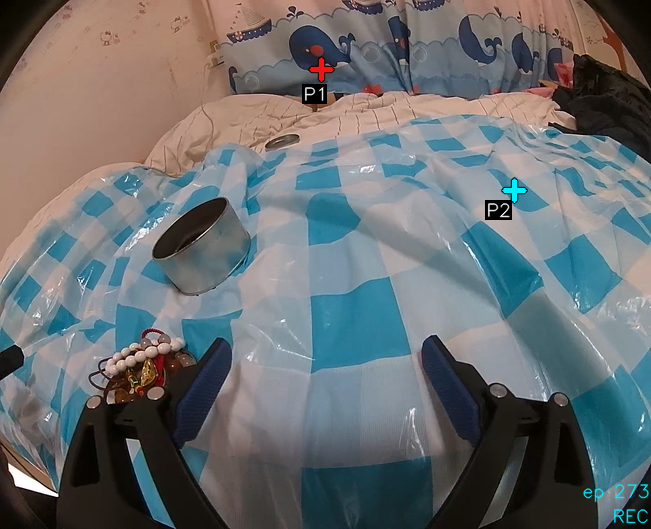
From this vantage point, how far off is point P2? 7 inches
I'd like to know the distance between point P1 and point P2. 39 inches
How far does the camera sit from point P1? 30 inches
